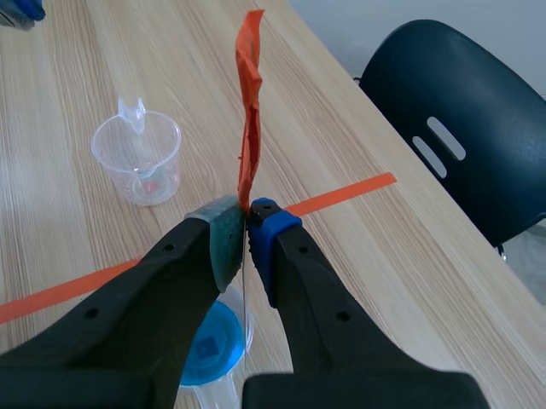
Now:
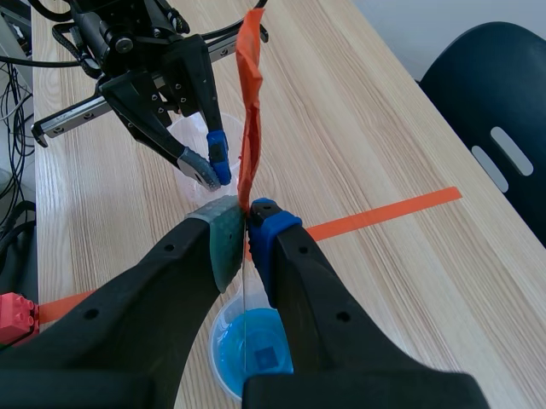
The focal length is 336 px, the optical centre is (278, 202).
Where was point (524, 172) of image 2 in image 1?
[458, 157]
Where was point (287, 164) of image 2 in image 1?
[227, 160]
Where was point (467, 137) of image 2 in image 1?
[404, 128]
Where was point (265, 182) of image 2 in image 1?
[205, 178]
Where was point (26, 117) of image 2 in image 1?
out of view
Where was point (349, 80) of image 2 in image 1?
[287, 78]
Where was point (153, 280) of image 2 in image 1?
on the gripper
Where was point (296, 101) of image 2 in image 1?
[235, 100]
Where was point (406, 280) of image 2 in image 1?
[344, 262]
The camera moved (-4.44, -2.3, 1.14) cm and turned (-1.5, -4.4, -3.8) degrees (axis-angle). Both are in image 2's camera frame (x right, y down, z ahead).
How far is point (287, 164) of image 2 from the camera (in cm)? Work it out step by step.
In image 1: (227, 160)
Lens distortion: small
With the camera's turn undone = (227, 160) rotated by (1.5, 4.4, 3.8) degrees = (256, 149)
Shift in x = 256 - 287 = -31 px
Pixels from centre = 256 - 278 = -22 px
Depth = (focal length * move right - pixels from centre * move ahead) / shift = (336 * (-4.44) - (-22) * 1.14) / (-31) = (-1491.84 - (-25.08)) / (-31) = -1466.76 / (-31) = 47.3 cm
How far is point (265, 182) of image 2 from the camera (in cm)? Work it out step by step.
In image 1: (205, 178)
Lens distortion: small
With the camera's turn undone = (205, 178) rotated by (1.5, 4.4, 3.8) degrees = (233, 166)
Shift in x = 233 - 265 = -32 px
Pixels from centre = 233 - 278 = -45 px
Depth = (focal length * move right - pixels from centre * move ahead) / shift = (336 * (-4.44) - (-45) * 1.14) / (-32) = (-1491.84 - (-51.3)) / (-32) = -1440.54 / (-32) = 45.0 cm
